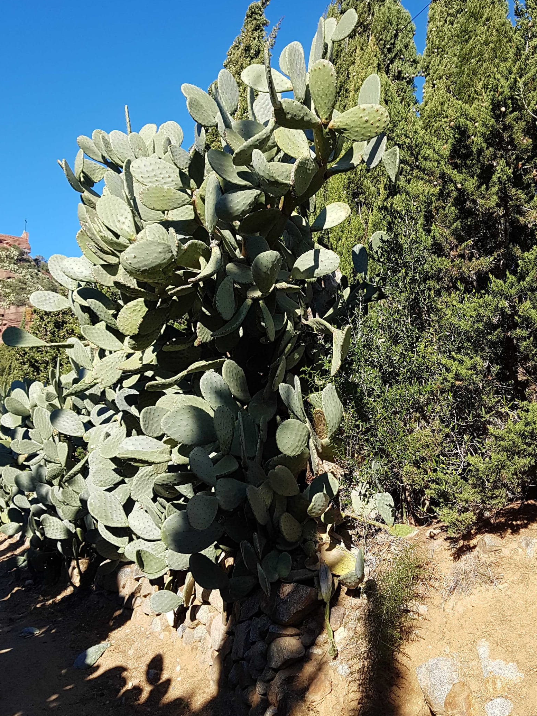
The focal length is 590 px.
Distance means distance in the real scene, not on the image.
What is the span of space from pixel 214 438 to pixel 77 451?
2770 mm

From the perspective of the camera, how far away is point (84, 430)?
482cm

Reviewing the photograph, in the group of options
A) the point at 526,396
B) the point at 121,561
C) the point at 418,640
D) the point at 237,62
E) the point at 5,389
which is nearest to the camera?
the point at 418,640

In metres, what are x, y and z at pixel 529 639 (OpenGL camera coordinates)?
(1.14, -1.23, -2.55)

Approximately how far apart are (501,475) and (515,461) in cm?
11

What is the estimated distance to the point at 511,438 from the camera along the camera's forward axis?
3.02 meters

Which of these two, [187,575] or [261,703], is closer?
[261,703]

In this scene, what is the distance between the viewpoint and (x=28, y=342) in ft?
14.4

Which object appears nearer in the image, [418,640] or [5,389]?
[418,640]

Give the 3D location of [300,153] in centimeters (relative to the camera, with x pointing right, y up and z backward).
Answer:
(16, 104, -297)

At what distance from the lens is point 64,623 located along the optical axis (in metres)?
5.19

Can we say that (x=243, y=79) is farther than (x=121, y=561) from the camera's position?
No

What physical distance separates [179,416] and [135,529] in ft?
3.18

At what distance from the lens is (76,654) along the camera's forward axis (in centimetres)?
455

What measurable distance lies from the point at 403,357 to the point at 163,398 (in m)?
1.46

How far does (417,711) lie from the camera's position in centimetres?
256

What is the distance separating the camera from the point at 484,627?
2701 millimetres

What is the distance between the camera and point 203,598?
154 inches

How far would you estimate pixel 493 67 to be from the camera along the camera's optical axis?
5208mm

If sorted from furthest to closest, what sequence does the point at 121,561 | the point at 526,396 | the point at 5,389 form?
the point at 5,389 → the point at 121,561 → the point at 526,396

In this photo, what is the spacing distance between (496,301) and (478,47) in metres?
4.42

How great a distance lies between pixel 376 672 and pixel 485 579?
709mm

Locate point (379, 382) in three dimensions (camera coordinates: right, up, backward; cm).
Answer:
(68, -15, -355)
